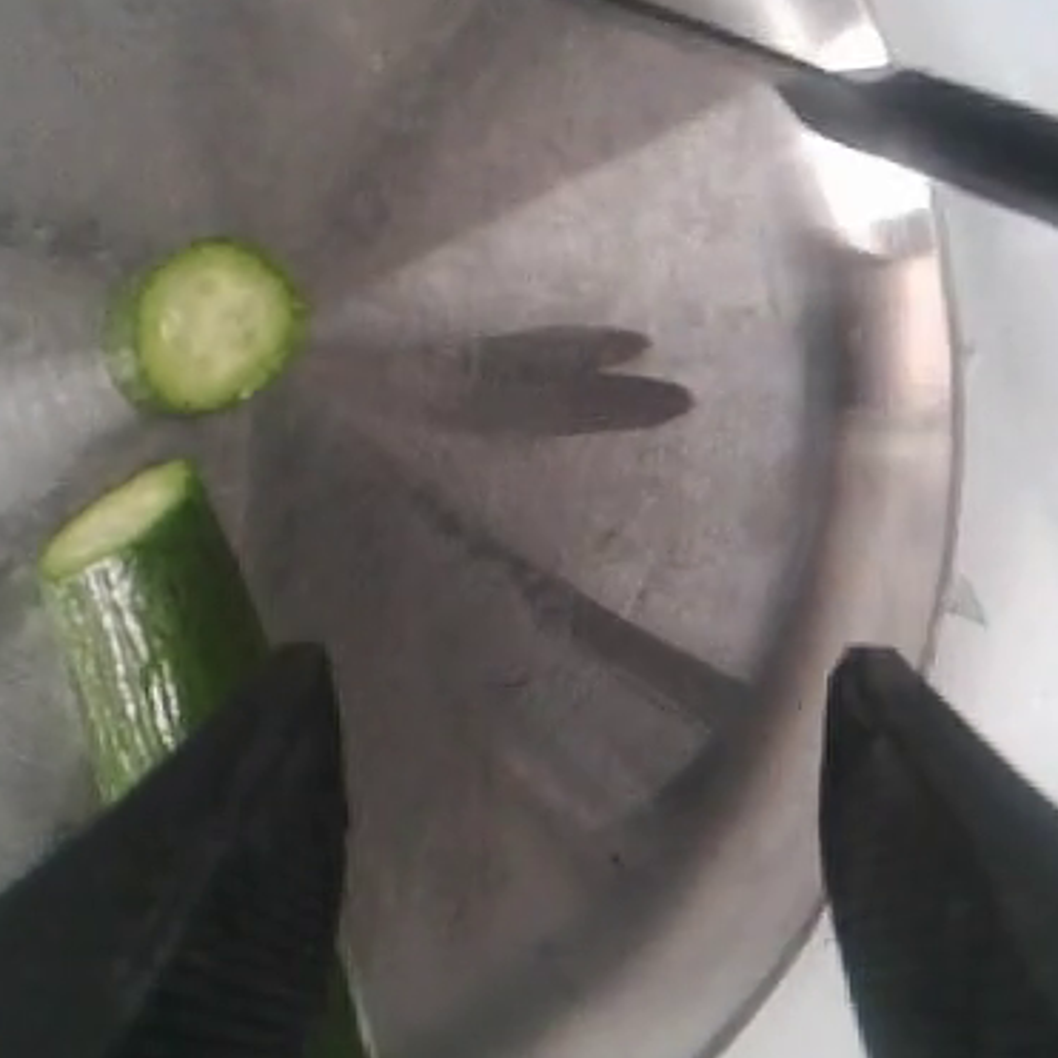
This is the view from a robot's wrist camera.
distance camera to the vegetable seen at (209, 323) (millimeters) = 190
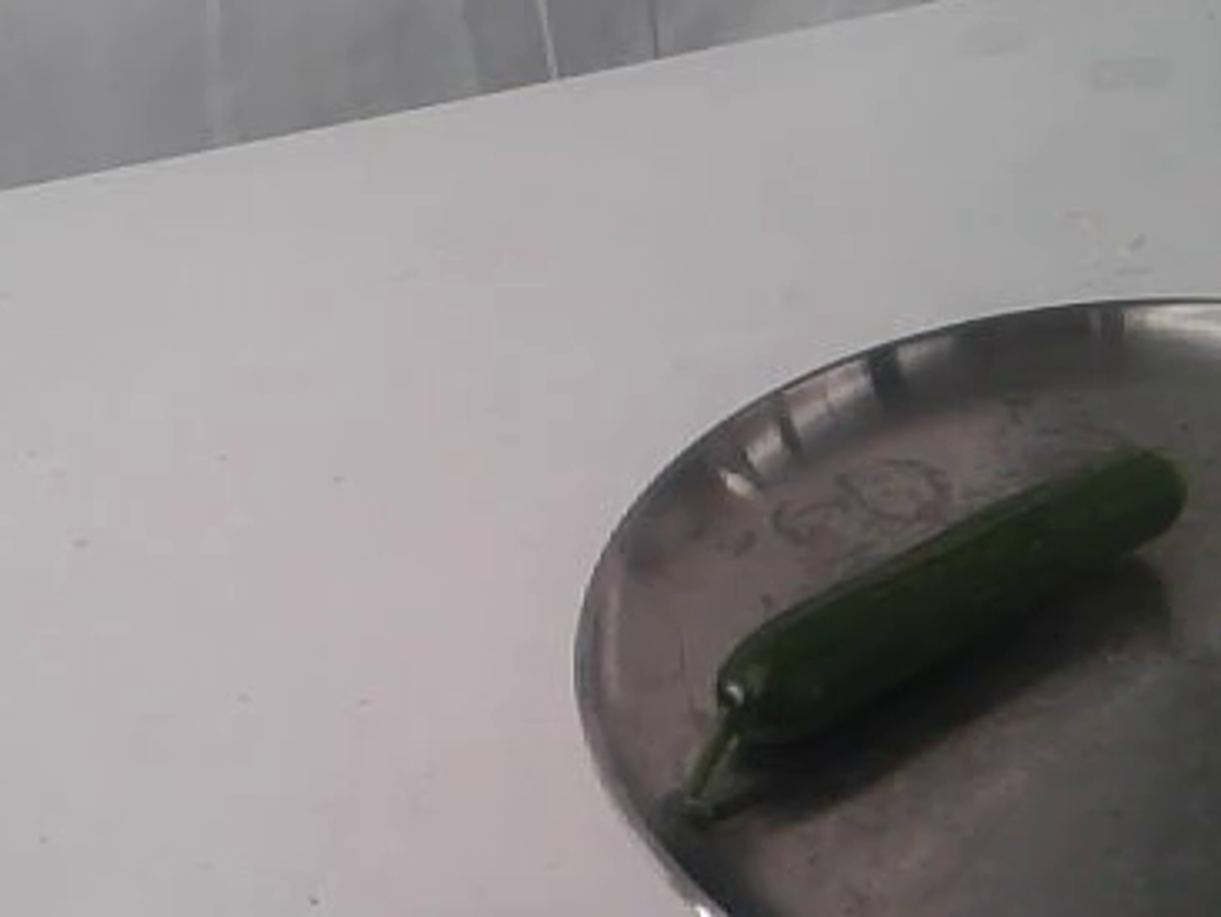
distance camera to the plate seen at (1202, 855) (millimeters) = 276
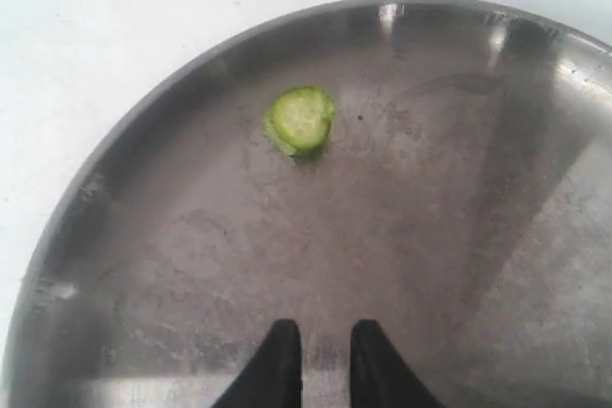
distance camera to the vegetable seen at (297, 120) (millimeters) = 184
